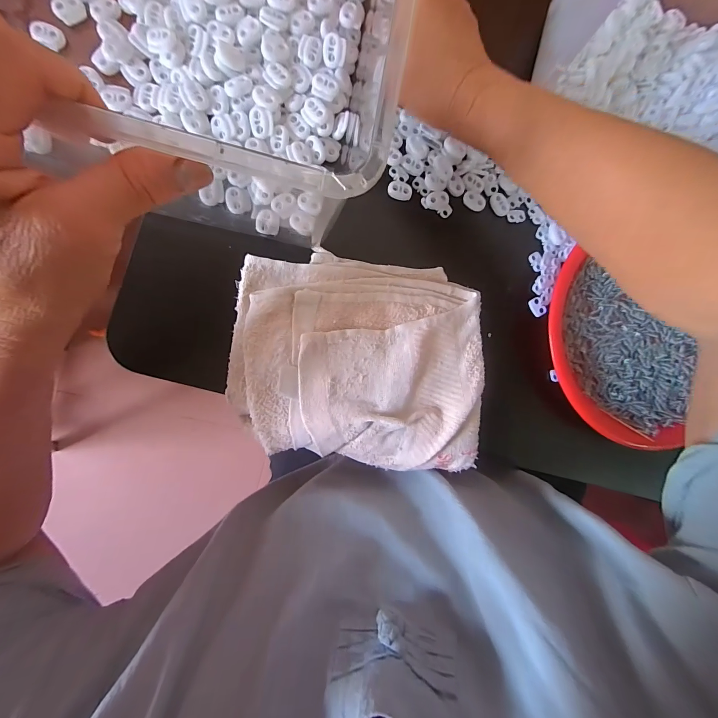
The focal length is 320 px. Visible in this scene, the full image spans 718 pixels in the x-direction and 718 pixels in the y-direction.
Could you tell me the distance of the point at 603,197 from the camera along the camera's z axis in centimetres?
19.7

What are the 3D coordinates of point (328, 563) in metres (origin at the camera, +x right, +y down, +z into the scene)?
(-0.022, 0.152, 0.239)

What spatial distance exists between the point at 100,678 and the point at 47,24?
0.446m

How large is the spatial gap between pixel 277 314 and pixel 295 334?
2.1 cm

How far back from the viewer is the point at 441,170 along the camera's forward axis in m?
0.291

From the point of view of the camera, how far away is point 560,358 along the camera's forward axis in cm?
30.2

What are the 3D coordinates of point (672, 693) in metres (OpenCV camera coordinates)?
(0.119, 0.128, 0.122)

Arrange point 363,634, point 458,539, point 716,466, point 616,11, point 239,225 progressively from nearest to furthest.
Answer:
point 716,466, point 363,634, point 458,539, point 239,225, point 616,11

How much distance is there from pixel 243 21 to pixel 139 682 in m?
0.447

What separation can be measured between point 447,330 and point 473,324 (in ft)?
0.095

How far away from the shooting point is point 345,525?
0.262 metres

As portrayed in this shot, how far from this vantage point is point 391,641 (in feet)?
0.587

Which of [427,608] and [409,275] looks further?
[409,275]

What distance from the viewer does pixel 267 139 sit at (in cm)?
26.4

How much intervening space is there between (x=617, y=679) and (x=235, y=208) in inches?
14.14

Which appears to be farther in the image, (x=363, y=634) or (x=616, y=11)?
(x=616, y=11)

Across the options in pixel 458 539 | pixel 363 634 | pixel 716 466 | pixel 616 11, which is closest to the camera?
pixel 716 466

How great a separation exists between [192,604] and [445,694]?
15.9cm

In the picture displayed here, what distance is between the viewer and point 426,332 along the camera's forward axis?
0.276 metres

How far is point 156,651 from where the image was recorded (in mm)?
178

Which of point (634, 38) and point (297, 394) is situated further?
point (634, 38)

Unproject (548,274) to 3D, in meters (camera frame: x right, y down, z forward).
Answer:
(0.186, -0.083, 0.314)

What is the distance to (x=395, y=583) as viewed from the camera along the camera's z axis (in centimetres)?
22.4
